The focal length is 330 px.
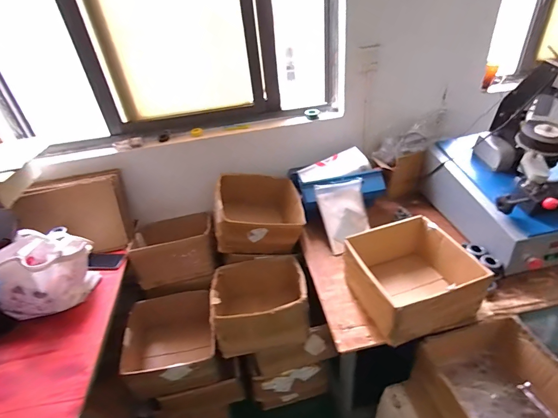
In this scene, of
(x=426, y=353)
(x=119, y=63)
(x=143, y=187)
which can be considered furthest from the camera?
(x=143, y=187)

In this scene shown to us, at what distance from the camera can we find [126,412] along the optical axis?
4.155ft

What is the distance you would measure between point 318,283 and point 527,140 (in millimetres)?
829

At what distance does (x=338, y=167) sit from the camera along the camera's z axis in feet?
4.668

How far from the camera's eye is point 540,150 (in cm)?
105.3

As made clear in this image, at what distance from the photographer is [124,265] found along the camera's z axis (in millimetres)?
1297

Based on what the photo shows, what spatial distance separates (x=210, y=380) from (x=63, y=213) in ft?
2.788

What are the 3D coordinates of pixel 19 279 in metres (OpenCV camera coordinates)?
(-0.811, 0.220, 1.032)

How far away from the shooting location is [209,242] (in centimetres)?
133.3

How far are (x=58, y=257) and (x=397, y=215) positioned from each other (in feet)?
4.187

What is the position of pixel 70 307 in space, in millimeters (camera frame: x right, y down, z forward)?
(-715, 340, 1134)

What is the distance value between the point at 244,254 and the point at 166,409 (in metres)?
0.703

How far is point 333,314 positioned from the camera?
3.557 ft

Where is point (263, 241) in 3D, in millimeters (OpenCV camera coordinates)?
(-60, 126, 1277)

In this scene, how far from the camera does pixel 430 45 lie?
4.370 ft

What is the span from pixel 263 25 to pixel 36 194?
1.092 meters

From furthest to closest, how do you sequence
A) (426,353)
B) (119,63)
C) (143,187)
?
(143,187) > (119,63) > (426,353)

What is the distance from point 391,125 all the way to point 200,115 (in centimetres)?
84.4

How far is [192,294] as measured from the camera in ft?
4.491

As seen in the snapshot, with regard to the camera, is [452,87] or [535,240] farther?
[452,87]

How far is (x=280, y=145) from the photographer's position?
1552mm

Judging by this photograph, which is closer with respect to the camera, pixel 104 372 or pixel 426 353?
pixel 426 353

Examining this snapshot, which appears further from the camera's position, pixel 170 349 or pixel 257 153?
pixel 257 153
